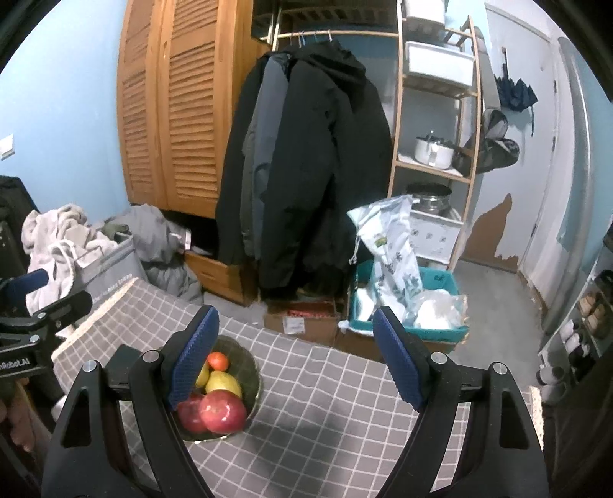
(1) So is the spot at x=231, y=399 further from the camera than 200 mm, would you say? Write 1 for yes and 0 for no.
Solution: 1
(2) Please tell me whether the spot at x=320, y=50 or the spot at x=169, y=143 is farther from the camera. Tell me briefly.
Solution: My answer is the spot at x=169, y=143.
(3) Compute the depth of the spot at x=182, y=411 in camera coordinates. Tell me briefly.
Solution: 289 mm, roughly.
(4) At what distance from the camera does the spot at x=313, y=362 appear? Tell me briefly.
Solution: It's about 434 mm away.
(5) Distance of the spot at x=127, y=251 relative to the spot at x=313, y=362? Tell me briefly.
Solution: They're about 619 mm apart.
